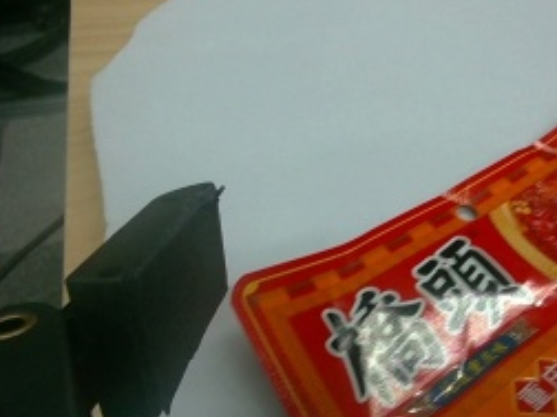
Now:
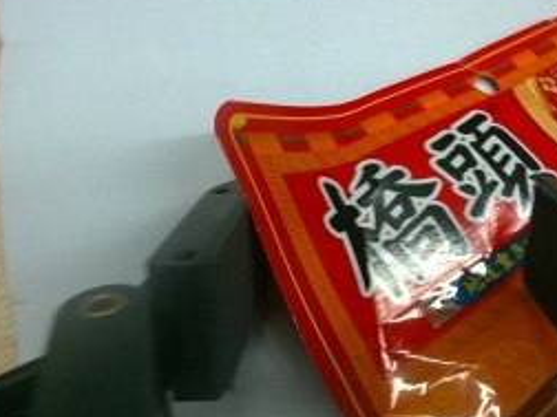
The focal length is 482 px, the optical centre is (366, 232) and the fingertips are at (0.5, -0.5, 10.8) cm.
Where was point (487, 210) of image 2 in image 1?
[462, 324]
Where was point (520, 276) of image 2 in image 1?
[489, 378]
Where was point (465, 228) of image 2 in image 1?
[443, 340]
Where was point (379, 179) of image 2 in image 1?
[374, 304]
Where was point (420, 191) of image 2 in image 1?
[407, 311]
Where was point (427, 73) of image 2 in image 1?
[416, 208]
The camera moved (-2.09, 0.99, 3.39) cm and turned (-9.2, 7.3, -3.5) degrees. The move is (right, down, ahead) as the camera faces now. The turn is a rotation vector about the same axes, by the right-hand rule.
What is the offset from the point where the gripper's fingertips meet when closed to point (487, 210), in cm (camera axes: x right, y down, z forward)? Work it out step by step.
Match in image 1: (462, 324)
Lens distortion: small
Without the rotation = (462, 324) rotated by (9.2, -7.3, 3.5) degrees = (395, 248)
Parallax in x = 395 − 487 = -92 px
Pixels from centre = 395 − 366 = 29 px
Depth = (focal length × move right − pixels from centre × move ahead) / parallax = (482 × (-2.09) − 29 × 3.39) / (-92) = (-1007.38 − 98.31) / (-92) = -1105.69 / (-92) = 12.0 cm
Right of the camera = (x − centre x) × depth / focal length = (487 − 366) × 12.0 / 482 = 3.0 cm
Down from the camera = (y − centre y) × depth / focal length = (210 − 232) × 12.0 / 482 = -0.5 cm
From the fingertips = (right, down, depth) − fingertips = (3.0, -0.5, 12.0) − (0.5, -0.5, 10.8) = (2.5, 0.0, 1.2) cm
Between the fingers? maybe
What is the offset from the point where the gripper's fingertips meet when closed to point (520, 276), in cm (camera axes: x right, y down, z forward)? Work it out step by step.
Match in image 1: (489, 378)
Lens distortion: small
Without the rotation = (489, 378) rotated by (9.2, -7.3, 3.5) degrees = (416, 299)
Parallax in x = 416 − 520 = -104 px
Pixels from centre = 416 − 366 = 50 px
Depth = (focal length × move right − pixels from centre × move ahead) / parallax = (482 × (-2.09) − 50 × 3.39) / (-104) = (-1007.38 − 169.5) / (-104) = -1176.88 / (-104) = 11.3 cm
Right of the camera = (x − centre x) × depth / focal length = (520 − 366) × 11.3 / 482 = 3.6 cm
Down from the camera = (y − centre y) × depth / focal length = (276 − 232) × 11.3 / 482 = 1.0 cm
From the fingertips = (right, down, depth) − fingertips = (3.6, 1.0, 11.3) − (0.5, -0.5, 10.8) = (3.1, 1.5, 0.5) cm
Between the fingers? maybe
